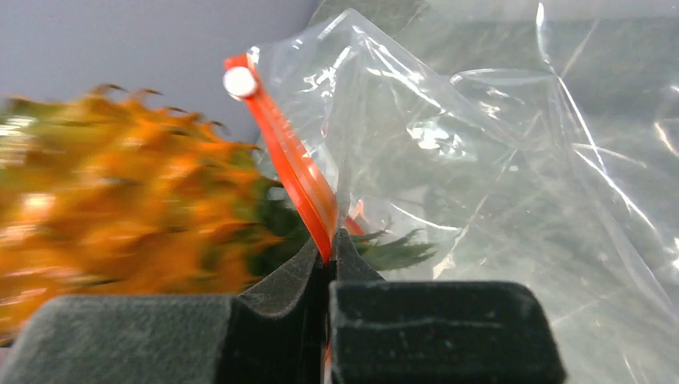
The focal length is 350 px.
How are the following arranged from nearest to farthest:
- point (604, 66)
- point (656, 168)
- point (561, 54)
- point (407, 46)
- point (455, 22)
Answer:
point (656, 168) < point (604, 66) < point (561, 54) < point (455, 22) < point (407, 46)

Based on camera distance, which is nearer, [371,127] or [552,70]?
[552,70]

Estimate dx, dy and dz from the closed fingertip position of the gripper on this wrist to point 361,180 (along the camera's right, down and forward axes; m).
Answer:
(0.027, -0.032, 0.314)

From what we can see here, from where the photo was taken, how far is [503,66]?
38.6cm

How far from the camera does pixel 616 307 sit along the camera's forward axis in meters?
0.281

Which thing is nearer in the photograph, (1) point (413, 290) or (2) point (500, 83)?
(1) point (413, 290)

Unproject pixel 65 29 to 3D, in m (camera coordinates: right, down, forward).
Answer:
(-0.418, -0.240, 0.512)

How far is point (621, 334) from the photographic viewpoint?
0.907 ft

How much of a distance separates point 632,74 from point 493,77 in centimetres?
12.6

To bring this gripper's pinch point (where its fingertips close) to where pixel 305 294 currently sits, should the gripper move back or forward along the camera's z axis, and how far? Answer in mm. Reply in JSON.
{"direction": "back", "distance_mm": 69}

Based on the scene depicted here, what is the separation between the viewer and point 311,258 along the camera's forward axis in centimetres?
10.7

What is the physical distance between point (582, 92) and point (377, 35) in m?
0.305

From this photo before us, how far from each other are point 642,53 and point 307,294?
0.373 m

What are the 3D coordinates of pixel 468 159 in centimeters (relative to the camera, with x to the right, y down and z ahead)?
(14.0, -3.5, 39.7)

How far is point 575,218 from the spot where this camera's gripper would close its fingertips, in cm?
27.0

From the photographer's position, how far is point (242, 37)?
0.655 m

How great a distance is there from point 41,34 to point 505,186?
2.180 ft

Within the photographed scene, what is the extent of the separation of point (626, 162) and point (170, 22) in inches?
26.02

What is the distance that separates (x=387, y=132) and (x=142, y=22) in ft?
1.457

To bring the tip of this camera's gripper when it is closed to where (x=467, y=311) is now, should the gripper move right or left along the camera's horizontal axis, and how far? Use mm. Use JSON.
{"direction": "right", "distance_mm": 17}

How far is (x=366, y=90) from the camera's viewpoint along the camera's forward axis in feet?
1.560

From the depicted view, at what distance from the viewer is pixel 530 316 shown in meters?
0.032

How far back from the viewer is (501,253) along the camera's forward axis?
13.93 inches

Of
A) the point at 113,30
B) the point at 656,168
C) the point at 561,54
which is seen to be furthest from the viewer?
the point at 113,30

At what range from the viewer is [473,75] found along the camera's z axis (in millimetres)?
410

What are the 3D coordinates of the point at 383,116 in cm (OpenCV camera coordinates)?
(5.1, -9.9, 46.4)
